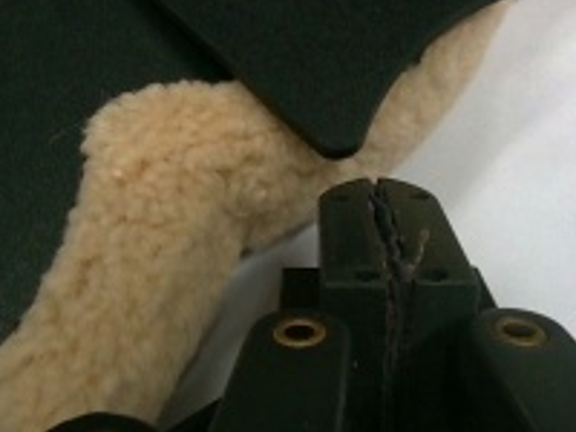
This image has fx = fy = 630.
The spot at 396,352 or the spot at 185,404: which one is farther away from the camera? The spot at 185,404
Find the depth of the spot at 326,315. About 73 millimeters
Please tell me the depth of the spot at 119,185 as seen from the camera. About 97 millimeters
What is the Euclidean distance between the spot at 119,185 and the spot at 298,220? About 28 millimeters
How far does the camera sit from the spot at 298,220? About 99 millimeters
